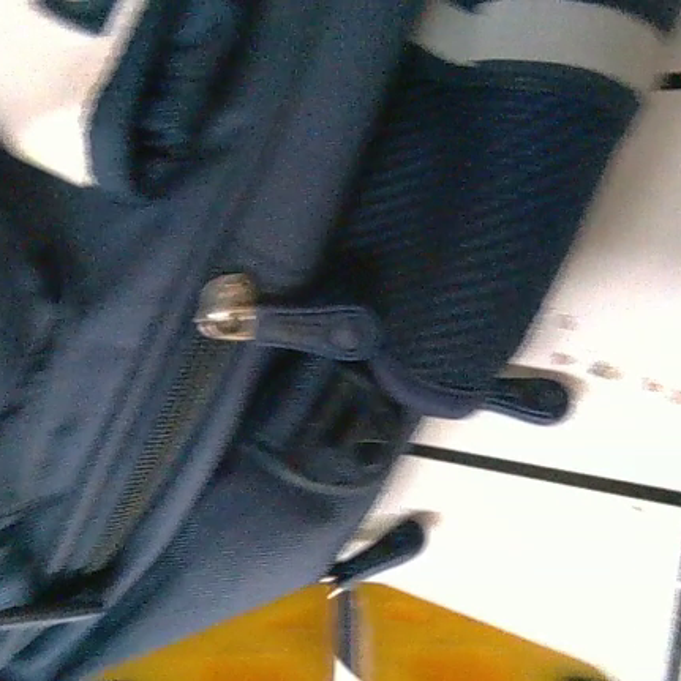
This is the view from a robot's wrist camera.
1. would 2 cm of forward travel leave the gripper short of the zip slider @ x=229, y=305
yes
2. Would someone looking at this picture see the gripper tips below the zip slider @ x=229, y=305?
yes
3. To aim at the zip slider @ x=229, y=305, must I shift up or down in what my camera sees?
up
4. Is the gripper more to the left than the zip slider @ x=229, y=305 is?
no
